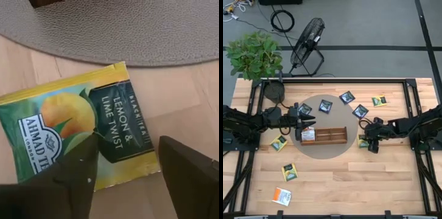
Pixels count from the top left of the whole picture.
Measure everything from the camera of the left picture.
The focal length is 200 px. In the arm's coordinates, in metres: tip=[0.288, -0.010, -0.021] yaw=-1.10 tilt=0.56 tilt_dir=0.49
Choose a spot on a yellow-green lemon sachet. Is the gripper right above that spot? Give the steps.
Yellow-green lemon sachet: at (80, 134)
Where the gripper would land: (131, 143)
Offset right in the image ≈ -0.027 m
Offset up in the image ≈ 0.005 m
Image right, in the arm's axes = (cos(yaw), sin(yaw)) = (cos(-1.10), sin(-1.10)) = (0.454, -0.891)
Image up, in the arm's axes = (-sin(yaw), cos(yaw)) = (0.891, 0.454)
Move = offset right * image right + offset up * image up = -0.027 * (0.454, -0.891) + 0.005 * (0.891, 0.454) = (-0.008, 0.026) m
Goal = tip + move = (0.288, -0.010) + (-0.008, 0.026) = (0.280, 0.016) m
Length of the move = sqrt((-0.008)^2 + 0.026^2) = 0.027 m
Lined up (within 0.02 m)? 0.027 >= 0.02, so no
